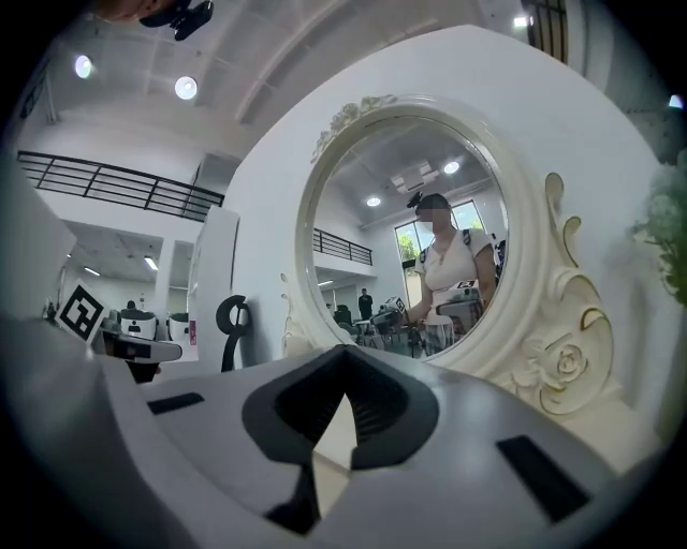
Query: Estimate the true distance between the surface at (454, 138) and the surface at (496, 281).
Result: 25.6 cm.
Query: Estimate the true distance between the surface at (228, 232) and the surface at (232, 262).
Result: 25.7 cm.
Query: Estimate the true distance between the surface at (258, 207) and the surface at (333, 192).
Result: 71.0 cm.
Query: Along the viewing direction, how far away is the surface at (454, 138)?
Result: 21.2 cm.
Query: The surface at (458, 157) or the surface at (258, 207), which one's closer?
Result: The surface at (458, 157).
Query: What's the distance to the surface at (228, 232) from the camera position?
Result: 114.7 cm.
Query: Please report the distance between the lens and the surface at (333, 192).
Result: 43.1 cm.
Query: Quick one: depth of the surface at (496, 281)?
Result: 16.6 cm.
